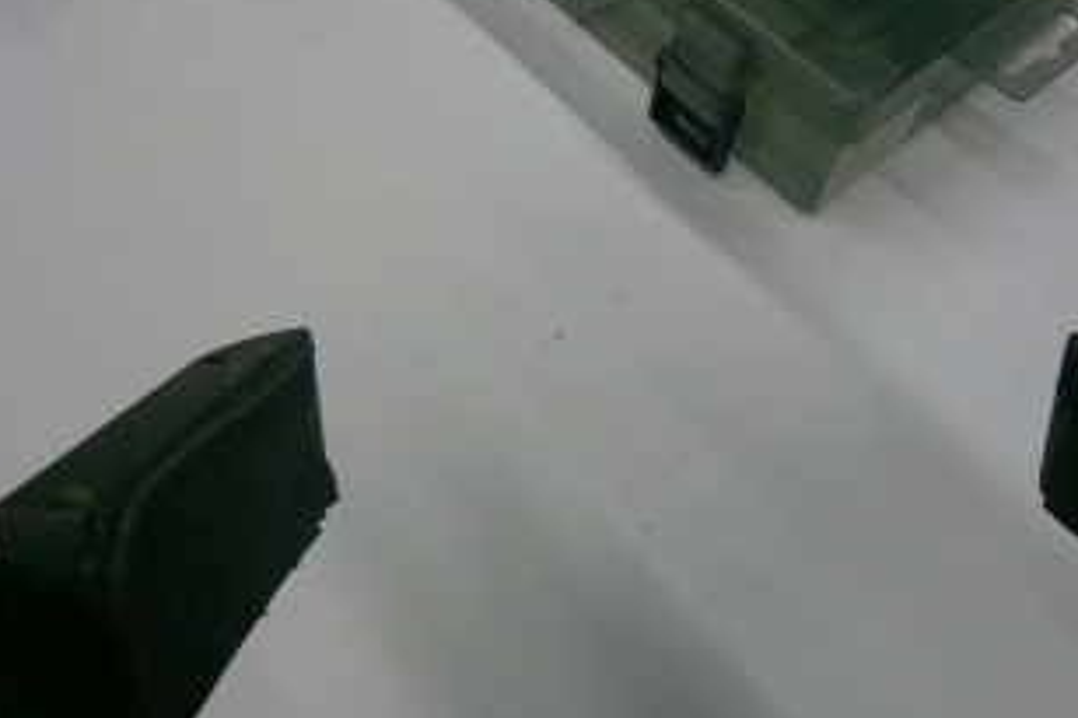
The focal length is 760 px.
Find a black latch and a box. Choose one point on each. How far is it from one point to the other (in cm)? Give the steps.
Black latch: pixel (705, 57), depth ≈ 18.3 cm
Box: pixel (785, 57), depth ≈ 16.9 cm
Difference in the image plane ≈ 1.7 cm
Depth difference = 18.3 - 16.9 = 1.4 cm
Distance = sqrt(difference in the image plane^2 + depth difference^2) = sqrt(1.7^2 + 1.4^2) = 2.2 cm
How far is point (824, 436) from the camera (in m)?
0.174
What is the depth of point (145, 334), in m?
0.181
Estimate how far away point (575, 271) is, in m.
0.193
